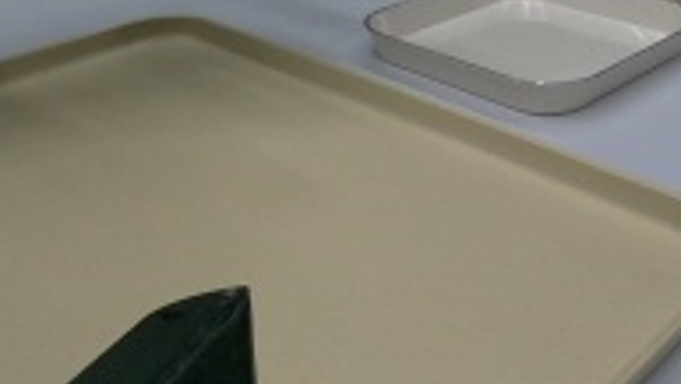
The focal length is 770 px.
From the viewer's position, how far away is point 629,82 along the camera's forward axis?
1.257ft

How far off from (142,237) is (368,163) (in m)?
0.097

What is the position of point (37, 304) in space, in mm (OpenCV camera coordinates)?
(-105, 41, 289)

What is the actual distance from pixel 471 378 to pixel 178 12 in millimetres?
378

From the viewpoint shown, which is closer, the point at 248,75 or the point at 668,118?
the point at 668,118

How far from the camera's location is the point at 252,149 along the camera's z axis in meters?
0.364

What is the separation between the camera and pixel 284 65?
42.8 cm

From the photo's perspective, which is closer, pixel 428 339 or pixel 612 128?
pixel 428 339

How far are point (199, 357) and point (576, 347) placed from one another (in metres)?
0.176

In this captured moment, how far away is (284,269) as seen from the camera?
28.6 cm

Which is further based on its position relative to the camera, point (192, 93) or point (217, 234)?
point (192, 93)

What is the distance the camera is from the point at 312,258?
28.9cm

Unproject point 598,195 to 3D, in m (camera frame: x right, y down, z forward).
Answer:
(0.102, 0.001, 0.293)

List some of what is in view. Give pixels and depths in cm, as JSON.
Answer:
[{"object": "tray", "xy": [171, 202], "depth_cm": 33.4}, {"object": "dish", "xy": [531, 36], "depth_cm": 44.6}]

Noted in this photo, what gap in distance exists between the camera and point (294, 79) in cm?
42.1

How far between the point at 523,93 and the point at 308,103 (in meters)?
0.107

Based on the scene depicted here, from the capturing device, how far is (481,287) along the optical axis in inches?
10.28

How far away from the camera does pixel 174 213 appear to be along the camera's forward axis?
32.7cm
